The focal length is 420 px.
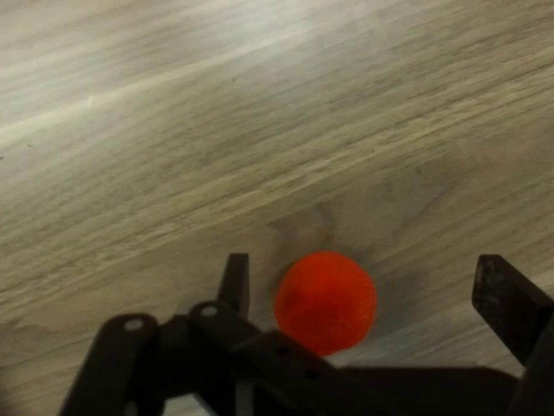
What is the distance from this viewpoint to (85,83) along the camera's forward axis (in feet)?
0.612

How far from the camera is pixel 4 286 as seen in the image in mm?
196

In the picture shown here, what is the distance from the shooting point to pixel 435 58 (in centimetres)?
19.6

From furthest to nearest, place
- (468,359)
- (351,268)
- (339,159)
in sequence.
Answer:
(468,359) → (339,159) → (351,268)

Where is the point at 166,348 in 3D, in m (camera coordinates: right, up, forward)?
(-0.028, -0.036, 0.109)

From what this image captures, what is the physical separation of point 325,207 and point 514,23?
122mm

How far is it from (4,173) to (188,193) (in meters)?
0.080

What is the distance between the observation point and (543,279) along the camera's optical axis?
21.7cm

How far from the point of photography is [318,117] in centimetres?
19.6

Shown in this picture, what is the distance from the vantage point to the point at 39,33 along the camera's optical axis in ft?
0.597

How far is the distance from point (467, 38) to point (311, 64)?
0.242 ft

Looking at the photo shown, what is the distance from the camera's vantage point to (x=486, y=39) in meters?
0.196

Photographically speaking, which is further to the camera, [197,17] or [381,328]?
[381,328]

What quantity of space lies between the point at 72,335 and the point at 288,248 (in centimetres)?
11.0

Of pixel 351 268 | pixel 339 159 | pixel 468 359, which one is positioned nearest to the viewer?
pixel 351 268

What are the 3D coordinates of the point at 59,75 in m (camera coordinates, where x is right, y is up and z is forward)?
(-0.094, 0.057, 0.185)

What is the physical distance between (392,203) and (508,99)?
0.243 ft

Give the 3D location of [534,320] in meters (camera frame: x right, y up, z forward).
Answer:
(0.076, -0.033, 0.123)

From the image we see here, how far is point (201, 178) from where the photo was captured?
7.72 inches

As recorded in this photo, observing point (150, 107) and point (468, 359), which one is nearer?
point (150, 107)

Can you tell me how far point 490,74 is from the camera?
0.652ft

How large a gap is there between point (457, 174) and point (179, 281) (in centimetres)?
14.4

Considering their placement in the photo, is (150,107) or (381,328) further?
(381,328)
